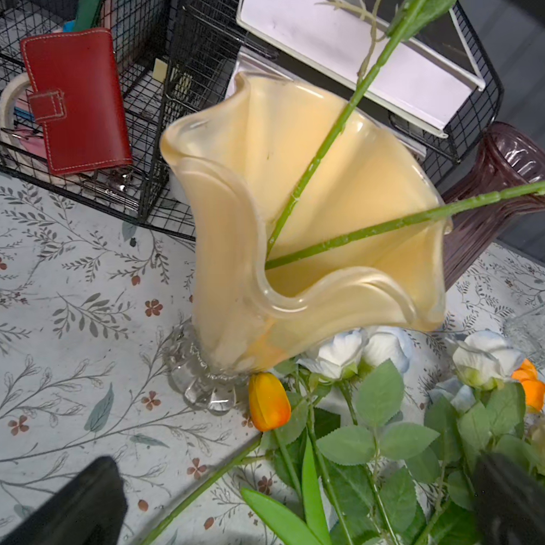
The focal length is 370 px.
[request] If I poke the dark purple vase at [497, 171] on its right side, will it slide toward the centre of the photo?
[reply] yes
[request] Two claims: the orange bud at [268, 400] is to the left of the dark purple vase at [497, 171], or the orange bud at [268, 400] is to the right of the dark purple vase at [497, 171], from the camera's view. Which direction appears in the false claim: right or left?
[reply] right
[request] If a lamp at the camera lit two equally pale objects, which would get less light, the creamy-yellow vase at [238, 150] or the orange bud at [268, 400]?
[reply] the orange bud
[request] In a coordinate system for this image where y increases upward, would the creamy-yellow vase at [238, 150] get a lower y value than the orange bud at [268, 400]?
[reply] no
